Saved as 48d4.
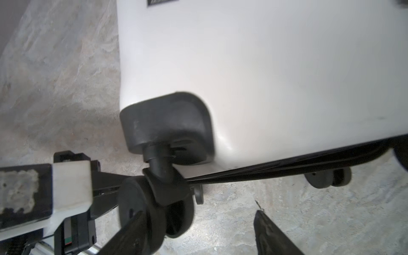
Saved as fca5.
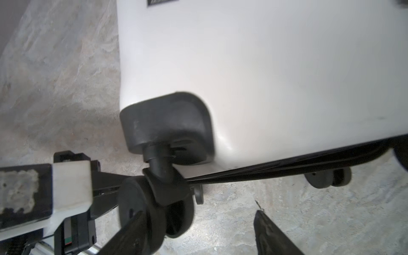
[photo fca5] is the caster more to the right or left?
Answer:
right
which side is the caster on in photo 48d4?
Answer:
right
